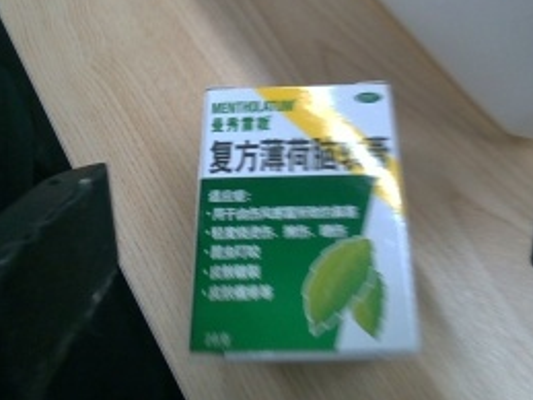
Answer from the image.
How far does the box @ (303,283) lie from the point of view of this shot (cm)? Roughly is fine. roughly 9 cm
The box @ (303,283) — how wide is it in reality (cm)? Roughly is fine. roughly 5 cm
